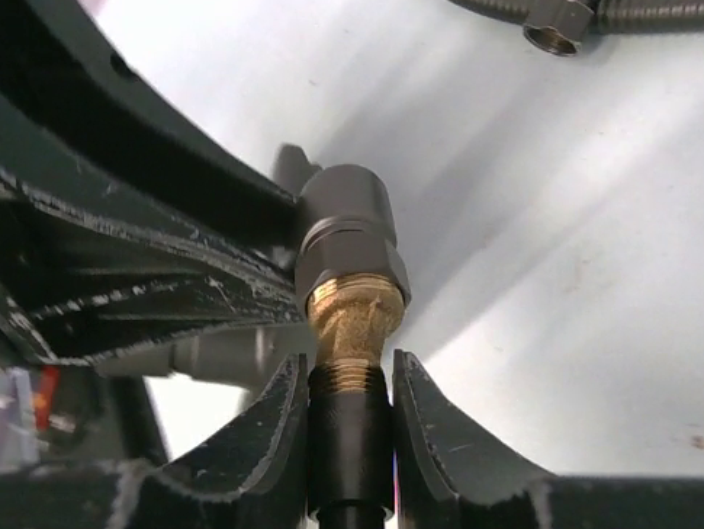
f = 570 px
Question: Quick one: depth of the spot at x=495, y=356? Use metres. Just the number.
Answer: 0.223

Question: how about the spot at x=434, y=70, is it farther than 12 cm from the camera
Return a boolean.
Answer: true

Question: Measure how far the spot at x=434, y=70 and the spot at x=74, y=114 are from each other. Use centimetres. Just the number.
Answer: 16.8

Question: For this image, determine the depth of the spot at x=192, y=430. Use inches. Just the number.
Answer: 13.4

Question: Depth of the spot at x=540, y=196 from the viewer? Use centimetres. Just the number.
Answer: 22.5

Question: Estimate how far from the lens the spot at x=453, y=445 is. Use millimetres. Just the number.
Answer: 84

